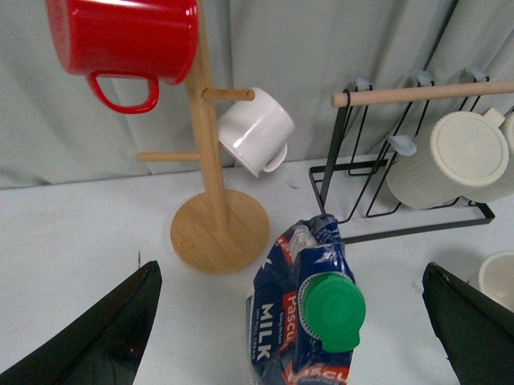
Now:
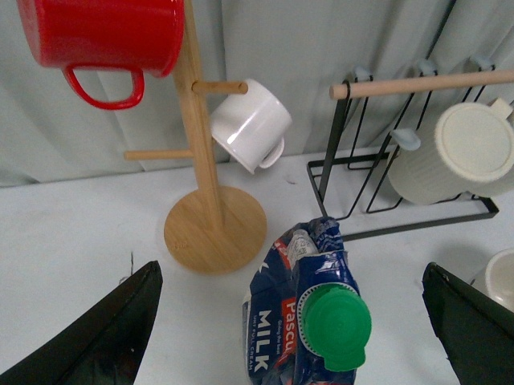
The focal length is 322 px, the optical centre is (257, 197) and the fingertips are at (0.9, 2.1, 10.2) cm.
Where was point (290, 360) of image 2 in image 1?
[290, 348]
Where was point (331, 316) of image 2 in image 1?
[328, 301]
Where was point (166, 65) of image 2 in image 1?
[180, 73]
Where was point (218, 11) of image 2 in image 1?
[227, 25]
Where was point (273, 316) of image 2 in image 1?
[275, 308]
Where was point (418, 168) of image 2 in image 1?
[414, 174]
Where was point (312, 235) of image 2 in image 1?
[312, 230]
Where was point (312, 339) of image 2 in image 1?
[311, 322]
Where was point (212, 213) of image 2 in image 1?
[217, 215]
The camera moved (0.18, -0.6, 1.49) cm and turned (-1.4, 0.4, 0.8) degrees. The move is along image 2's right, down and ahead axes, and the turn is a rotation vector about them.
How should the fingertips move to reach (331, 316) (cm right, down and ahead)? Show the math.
In image 1: (328, 301)
Lens distortion: small
Corrected for the turn = (328, 301) rotated by (1.4, -0.4, -0.8) degrees = (327, 291)
Parallax in y = 291 - 316 = -25 px
Pixels from centre = 291 - 197 = 94 px
Depth = (focal length * move down - pixels from centre * move ahead) / parallax = (322 * (-0.6) - 94 * 1.49) / (-25) = (-193.2 - 140.06) / (-25) = -333.26 / (-25) = 13.3 cm
Right of the camera = (x - centre x) * depth / focal length = (331 - 257) * 13.3 / 322 = 3.1 cm
Down from the camera = (y - centre y) * depth / focal length = (316 - 197) * 13.3 / 322 = 4.9 cm
Offset = (right, down, depth) - fingertips = (3.1, 4.9, 13.3) - (0.9, 2.1, 10.2) = (2.2, 2.8, 3.1) cm
Between the fingers? no
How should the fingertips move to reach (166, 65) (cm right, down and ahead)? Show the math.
In image 1: (180, 73)
Lens distortion: small
Corrected for the turn = (180, 73) rotated by (1.4, -0.4, -0.8) degrees = (175, 65)
Parallax in x = 175 - 166 = 9 px, too small to triangulate
Depth ~ 19.1 cm
Right of the camera = (x - centre x) * depth / focal length = (166 - 257) * 19.1 / 322 = -5.4 cm
Down from the camera = (y - centre y) * depth / focal length = (65 - 197) * 19.1 / 322 = -7.8 cm
Offset = (right, down, depth) - fingertips = (-5.4, -7.8, 19.1) - (0.9, 2.1, 10.2) = (-6.3, -9.9, 8.9) cm
Between the fingers? no
